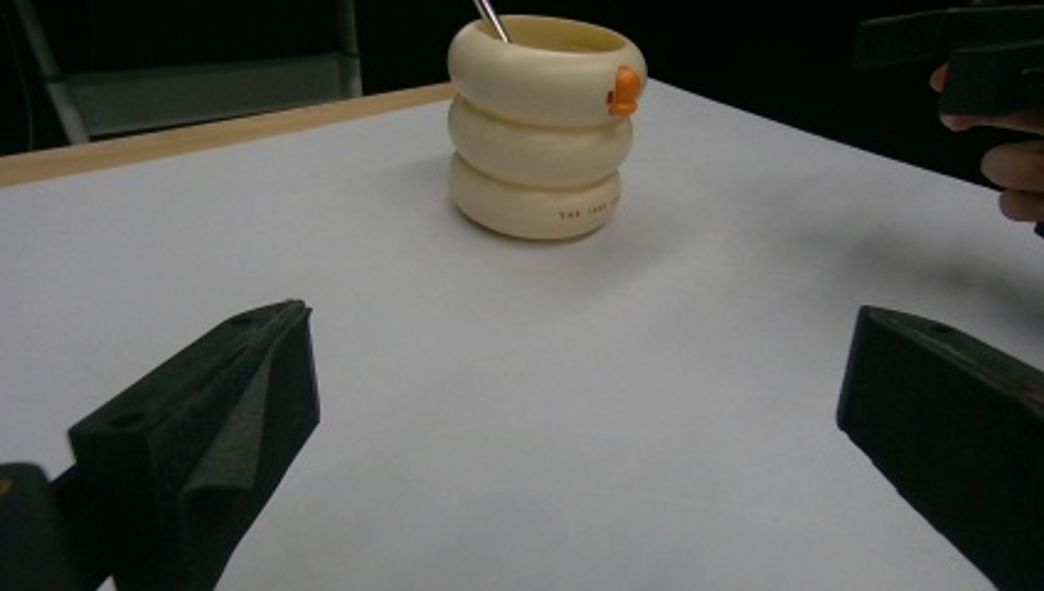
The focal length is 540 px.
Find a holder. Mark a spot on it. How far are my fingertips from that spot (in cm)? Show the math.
Where the fingertips would meet: pixel (570, 326), depth ≈ 11.2 cm
Holder: pixel (540, 121), depth ≈ 24.8 cm
Forward = object depth − fingertip depth = 24.8 − 11.2 = 13.6 cm
Right of the fingertips ≈ -0.1 cm
Down from the fingertips ≈ -8.7 cm
Total distance = √(forward² + right² + down²) = √(13.6² + (-0.1)² + (-8.7)²) = 16.1 cm
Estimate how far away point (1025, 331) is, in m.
0.279
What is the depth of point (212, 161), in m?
0.341
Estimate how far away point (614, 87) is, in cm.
24.6
